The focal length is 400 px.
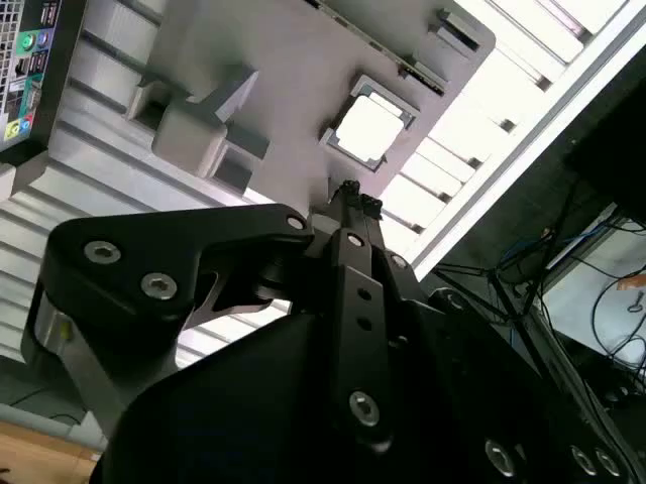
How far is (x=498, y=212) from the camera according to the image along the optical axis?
1.334m

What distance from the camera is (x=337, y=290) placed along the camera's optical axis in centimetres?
9.2

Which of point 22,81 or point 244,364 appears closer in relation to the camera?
point 244,364

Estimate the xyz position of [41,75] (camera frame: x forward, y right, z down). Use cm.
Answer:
(29.7, -21.0, -12.4)

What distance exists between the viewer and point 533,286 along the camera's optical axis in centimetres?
112.6

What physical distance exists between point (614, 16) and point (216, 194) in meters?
0.344

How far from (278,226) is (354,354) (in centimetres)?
4.9

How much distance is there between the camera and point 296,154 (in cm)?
34.3

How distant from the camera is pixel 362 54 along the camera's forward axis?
0.984 ft

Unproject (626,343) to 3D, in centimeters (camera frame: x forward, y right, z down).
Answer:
(145.4, 112.1, 38.0)

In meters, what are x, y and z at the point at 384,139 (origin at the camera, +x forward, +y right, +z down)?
(0.319, 0.050, -0.080)

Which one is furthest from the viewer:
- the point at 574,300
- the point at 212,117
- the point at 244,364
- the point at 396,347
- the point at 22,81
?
the point at 574,300

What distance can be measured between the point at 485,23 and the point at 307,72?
13.6cm

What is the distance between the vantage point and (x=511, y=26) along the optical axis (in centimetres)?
29.4

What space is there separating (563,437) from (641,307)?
5.462 ft

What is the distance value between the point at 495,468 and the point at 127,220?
8.4 cm

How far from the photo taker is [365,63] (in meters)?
0.303

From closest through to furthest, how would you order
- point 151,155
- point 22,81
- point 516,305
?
point 22,81 < point 151,155 < point 516,305

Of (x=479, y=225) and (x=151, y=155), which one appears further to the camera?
(x=479, y=225)

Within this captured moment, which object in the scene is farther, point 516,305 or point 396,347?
point 516,305

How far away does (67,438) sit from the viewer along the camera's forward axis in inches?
34.18

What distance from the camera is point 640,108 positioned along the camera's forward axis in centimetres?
108.2

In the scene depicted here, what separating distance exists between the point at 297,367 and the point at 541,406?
55mm
